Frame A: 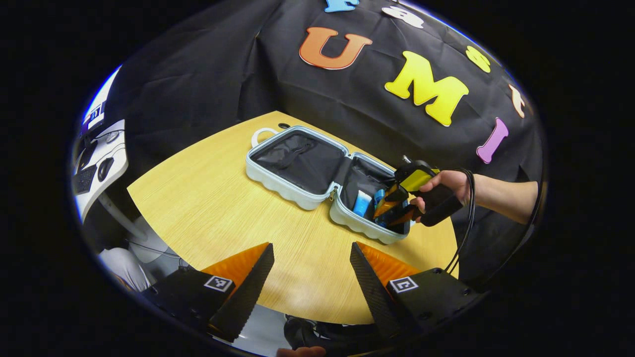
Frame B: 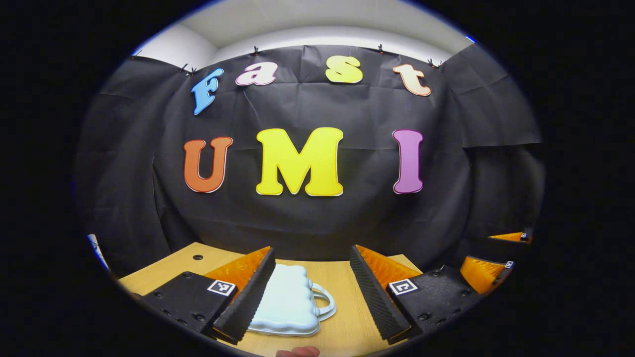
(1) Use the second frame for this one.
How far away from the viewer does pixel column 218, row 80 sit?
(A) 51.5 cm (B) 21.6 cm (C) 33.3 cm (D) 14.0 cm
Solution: A
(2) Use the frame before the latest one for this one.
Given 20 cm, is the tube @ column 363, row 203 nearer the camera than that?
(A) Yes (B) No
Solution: B
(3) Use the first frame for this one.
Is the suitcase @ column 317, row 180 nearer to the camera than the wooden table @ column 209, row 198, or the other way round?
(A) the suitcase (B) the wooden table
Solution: B
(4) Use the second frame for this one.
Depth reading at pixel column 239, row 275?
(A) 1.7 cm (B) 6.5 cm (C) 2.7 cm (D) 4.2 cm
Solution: B
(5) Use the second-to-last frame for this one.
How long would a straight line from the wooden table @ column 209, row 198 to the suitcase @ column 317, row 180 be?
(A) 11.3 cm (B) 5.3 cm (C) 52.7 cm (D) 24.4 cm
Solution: D
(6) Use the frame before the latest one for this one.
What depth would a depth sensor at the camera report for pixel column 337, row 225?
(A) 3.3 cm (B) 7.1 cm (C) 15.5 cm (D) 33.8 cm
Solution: D
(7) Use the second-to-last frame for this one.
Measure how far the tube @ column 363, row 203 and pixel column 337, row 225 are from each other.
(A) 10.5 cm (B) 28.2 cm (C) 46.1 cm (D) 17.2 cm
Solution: A
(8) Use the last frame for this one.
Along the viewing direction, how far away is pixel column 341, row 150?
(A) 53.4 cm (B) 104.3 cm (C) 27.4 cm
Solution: A
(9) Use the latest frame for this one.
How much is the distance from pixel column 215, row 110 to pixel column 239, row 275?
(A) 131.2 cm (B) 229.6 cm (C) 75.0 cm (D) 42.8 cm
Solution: C
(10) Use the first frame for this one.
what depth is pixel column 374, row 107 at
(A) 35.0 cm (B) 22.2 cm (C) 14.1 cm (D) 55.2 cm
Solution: D
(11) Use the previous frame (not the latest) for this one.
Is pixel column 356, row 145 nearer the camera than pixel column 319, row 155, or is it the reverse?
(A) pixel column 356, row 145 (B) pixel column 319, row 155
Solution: B
